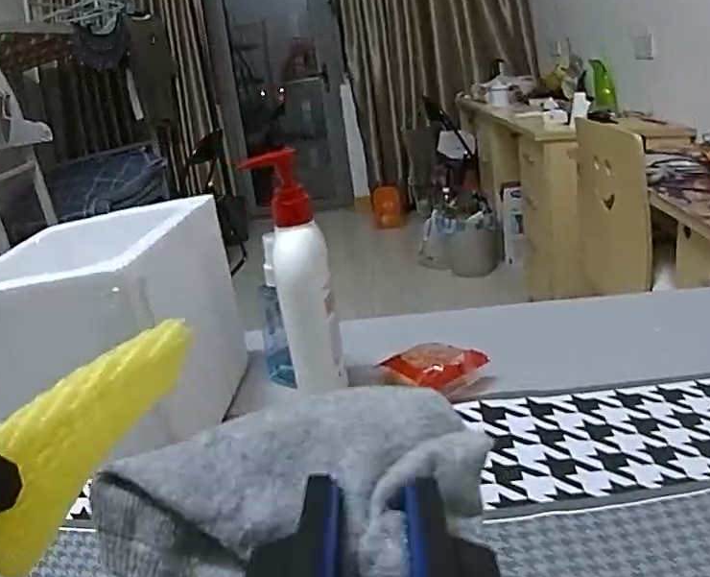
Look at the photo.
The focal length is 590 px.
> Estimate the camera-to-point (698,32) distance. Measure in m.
1.51
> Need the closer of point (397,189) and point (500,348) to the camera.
point (500,348)
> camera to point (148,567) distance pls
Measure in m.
0.12
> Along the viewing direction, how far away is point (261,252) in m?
3.42
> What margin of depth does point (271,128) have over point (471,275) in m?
1.28
